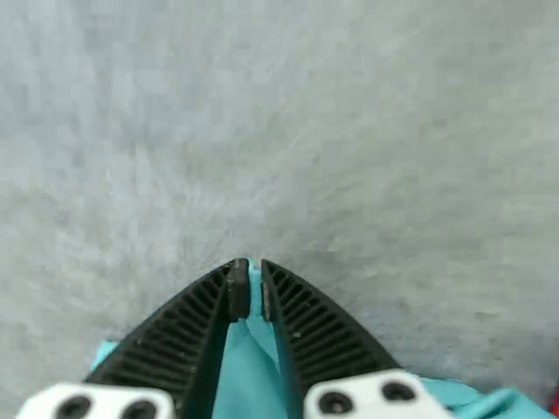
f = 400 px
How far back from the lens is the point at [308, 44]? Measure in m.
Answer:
That's 0.144 m.
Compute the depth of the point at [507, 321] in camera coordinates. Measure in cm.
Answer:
19.1 cm from the camera.
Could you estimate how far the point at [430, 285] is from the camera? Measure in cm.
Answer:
Approximately 17.9 cm.
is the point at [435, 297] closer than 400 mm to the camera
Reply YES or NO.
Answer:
YES
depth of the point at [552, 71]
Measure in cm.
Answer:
Roughly 16.2 cm.
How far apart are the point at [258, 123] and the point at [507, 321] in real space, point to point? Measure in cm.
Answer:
That's roughly 15.2 cm.
